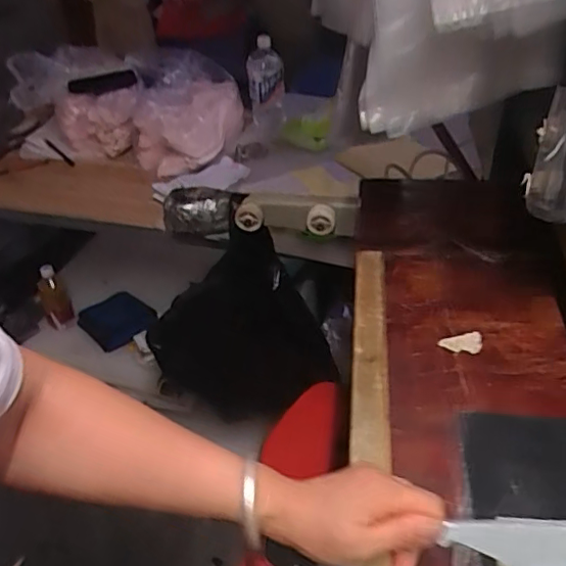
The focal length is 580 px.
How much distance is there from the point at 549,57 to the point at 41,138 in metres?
1.134

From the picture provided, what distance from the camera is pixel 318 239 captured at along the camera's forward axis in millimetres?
1027

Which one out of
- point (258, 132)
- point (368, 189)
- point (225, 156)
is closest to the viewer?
point (368, 189)

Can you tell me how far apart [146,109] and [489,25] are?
852mm

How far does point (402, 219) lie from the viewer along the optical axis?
0.797 metres

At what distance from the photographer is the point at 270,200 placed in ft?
2.846

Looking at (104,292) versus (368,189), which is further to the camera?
(104,292)

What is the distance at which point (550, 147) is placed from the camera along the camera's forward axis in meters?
0.539

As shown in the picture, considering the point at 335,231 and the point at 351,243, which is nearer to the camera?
the point at 335,231

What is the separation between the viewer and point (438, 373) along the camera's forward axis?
1.887 feet

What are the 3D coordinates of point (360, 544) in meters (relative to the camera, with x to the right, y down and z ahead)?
(0.051, 0.173, 0.384)

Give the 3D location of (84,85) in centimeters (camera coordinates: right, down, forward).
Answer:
(-42.4, -42.2, 123.8)

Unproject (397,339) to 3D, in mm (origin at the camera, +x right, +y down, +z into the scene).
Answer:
(122, 60, 617)

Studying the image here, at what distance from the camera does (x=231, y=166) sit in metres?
1.226

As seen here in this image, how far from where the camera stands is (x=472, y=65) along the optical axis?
58.5 cm

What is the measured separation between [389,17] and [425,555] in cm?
47.3

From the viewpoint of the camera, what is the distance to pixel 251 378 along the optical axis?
44.94 inches

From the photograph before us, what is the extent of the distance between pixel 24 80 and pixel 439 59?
1110 mm

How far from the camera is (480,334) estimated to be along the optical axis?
611mm

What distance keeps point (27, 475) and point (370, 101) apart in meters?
0.457

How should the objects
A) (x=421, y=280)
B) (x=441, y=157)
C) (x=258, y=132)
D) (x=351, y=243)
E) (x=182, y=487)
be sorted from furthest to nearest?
(x=258, y=132) > (x=441, y=157) > (x=351, y=243) > (x=421, y=280) > (x=182, y=487)

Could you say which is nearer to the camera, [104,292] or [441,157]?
[441,157]

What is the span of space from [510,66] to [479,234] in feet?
0.698
